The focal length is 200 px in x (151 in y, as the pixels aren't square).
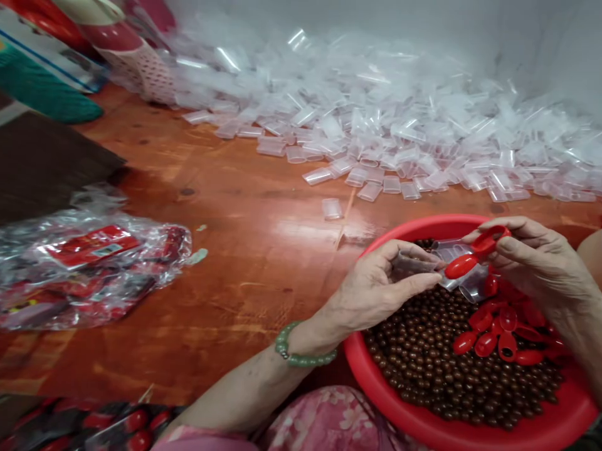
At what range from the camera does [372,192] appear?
40.1 centimetres

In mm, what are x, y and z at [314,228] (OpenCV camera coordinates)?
(24, 8, 404)

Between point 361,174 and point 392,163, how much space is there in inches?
3.12

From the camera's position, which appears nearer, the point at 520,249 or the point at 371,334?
the point at 520,249

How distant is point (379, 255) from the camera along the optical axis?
17.2 cm

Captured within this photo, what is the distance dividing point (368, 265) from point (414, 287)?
1.86 inches

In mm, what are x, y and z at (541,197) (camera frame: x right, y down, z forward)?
(552, -93, 314)

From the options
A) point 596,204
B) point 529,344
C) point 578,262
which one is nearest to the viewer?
point 578,262

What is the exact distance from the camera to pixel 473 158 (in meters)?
0.362

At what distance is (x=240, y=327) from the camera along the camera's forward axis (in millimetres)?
359

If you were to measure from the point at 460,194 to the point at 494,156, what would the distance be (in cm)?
16.1

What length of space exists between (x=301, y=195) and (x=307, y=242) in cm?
13.3

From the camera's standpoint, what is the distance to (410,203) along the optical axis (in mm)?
380

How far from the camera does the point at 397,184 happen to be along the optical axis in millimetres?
398

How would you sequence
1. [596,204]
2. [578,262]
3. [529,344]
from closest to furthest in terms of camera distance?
[578,262]
[529,344]
[596,204]

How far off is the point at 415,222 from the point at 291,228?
0.237 meters

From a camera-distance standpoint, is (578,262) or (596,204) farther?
(596,204)

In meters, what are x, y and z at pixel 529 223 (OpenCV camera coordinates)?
(0.190, -0.003, 0.117)

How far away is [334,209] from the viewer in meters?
0.403

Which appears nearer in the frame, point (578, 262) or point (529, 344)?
point (578, 262)

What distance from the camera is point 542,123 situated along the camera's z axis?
1.047 feet

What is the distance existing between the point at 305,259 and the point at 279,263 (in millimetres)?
43

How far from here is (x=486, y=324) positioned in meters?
0.190
